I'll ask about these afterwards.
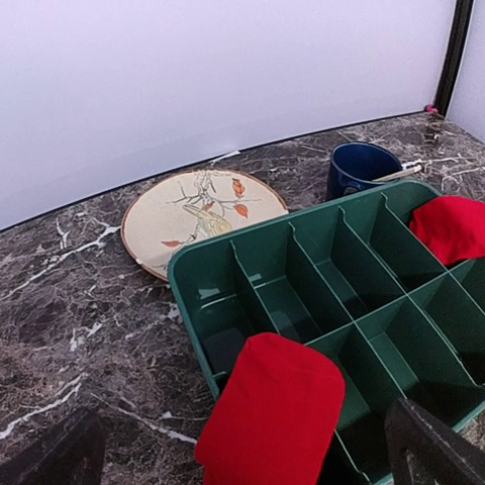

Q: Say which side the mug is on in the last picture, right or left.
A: right
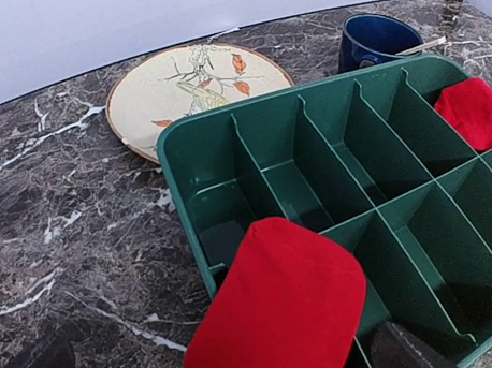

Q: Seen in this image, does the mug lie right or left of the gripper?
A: right
